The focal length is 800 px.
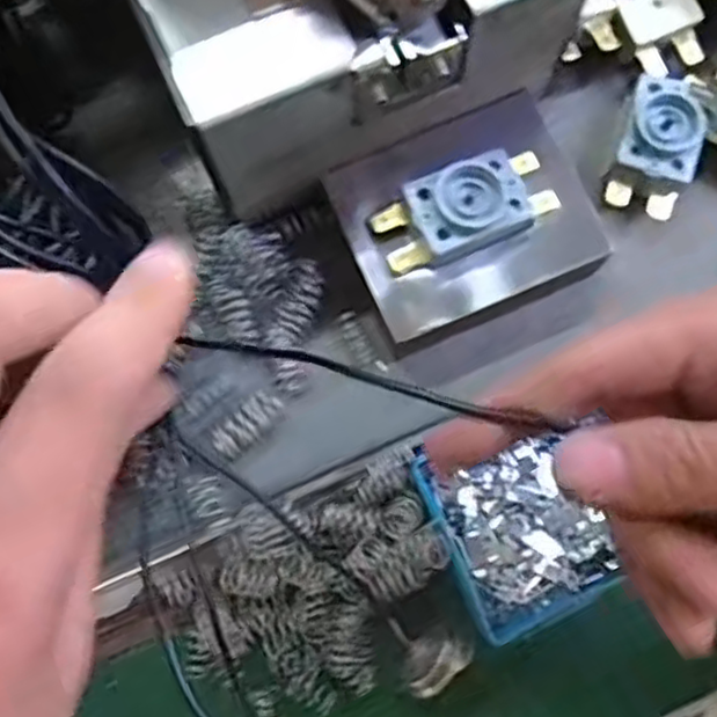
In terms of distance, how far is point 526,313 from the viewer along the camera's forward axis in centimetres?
29.2

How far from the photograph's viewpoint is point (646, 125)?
28.5cm

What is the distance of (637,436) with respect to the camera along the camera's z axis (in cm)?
17.7

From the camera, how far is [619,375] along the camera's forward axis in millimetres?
186

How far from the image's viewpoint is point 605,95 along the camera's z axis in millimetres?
307

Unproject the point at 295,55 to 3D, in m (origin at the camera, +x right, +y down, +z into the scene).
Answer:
(-0.018, -0.086, 0.226)

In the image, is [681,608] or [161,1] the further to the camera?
[161,1]

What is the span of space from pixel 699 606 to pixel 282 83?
16.9 cm

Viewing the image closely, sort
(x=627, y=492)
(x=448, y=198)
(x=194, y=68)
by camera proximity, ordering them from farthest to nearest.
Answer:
1. (x=448, y=198)
2. (x=194, y=68)
3. (x=627, y=492)

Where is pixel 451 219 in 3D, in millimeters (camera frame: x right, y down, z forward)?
(30, -45, 259)

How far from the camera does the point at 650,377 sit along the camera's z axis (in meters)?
0.18

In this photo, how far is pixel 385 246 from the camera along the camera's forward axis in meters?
0.27

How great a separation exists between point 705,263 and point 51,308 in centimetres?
23.5

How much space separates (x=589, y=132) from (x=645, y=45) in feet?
0.12

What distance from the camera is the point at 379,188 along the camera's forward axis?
273 mm

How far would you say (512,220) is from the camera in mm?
263

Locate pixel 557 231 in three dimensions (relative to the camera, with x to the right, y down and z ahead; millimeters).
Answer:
(67, -43, 272)

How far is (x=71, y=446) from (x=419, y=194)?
0.526 ft

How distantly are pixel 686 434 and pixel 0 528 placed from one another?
0.445ft

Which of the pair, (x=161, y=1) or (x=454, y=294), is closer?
(x=161, y=1)

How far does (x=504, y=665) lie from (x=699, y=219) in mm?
190

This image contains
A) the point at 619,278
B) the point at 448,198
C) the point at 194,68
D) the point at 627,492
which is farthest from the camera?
the point at 619,278

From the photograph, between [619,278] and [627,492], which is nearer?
[627,492]
